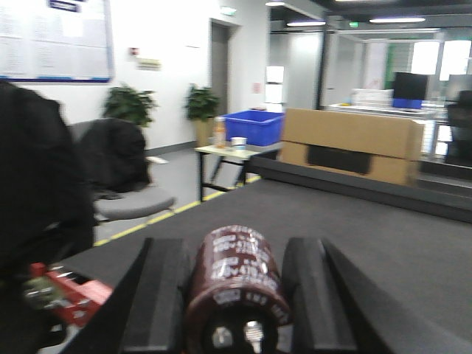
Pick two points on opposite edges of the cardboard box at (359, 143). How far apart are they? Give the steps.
True size ≈ 48.7 cm
Edges: (283, 132), (420, 153)
Size in pixels = √((420 - 283)² + (153 - 132)²) = 139 px
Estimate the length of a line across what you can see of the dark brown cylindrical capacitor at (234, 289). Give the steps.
True size ≈ 2.3 cm
Edges: (190, 289), (281, 289)
Size in pixels = 281 - 190 = 91 px
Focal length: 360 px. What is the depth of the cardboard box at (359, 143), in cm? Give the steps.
Distance from the camera = focal length · true size / size in pixels = 360 · 48.7 / 139 = 126.1 cm
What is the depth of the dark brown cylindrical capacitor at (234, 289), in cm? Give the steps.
Distance from the camera = focal length · true size / size in pixels = 360 · 2.3 / 91 = 9.1 cm
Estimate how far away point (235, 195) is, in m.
1.187
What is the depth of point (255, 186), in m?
1.280
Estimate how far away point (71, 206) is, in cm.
101.9
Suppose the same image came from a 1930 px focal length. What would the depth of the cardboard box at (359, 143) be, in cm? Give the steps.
Distance from the camera = focal length · true size / size in pixels = 1930 · 48.7 / 139 = 676.2 cm
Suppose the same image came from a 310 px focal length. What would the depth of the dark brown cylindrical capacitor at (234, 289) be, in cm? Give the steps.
Distance from the camera = focal length · true size / size in pixels = 310 · 2.3 / 91 = 7.8 cm
